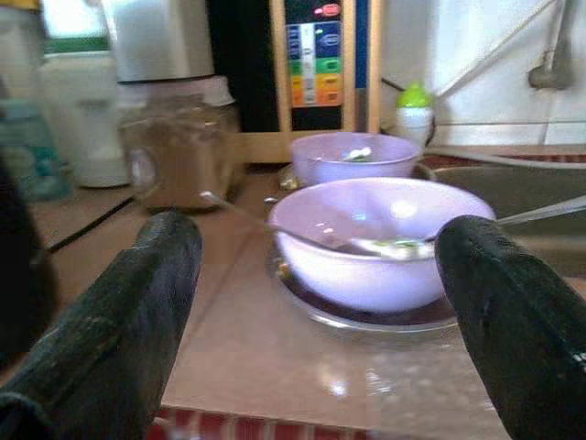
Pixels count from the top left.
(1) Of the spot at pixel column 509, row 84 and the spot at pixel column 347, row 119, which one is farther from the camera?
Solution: The spot at pixel column 509, row 84.
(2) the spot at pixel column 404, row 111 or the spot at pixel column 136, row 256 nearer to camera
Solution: The spot at pixel column 136, row 256.
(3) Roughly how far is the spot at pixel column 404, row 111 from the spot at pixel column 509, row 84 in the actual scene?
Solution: 207mm.
